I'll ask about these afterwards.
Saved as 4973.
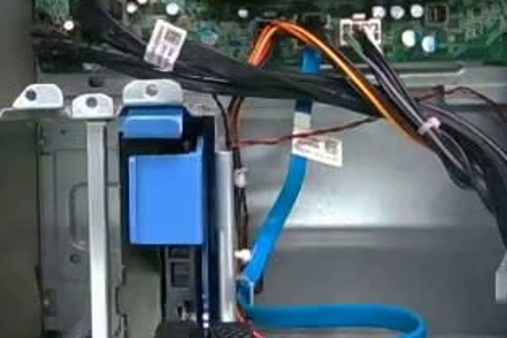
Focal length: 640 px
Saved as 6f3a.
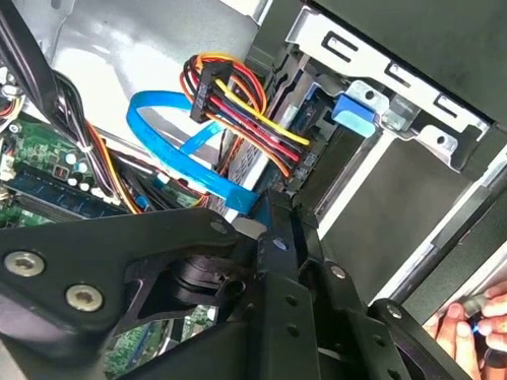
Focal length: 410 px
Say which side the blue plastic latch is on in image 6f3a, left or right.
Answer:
Right.
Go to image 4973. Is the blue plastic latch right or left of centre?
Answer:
Left.
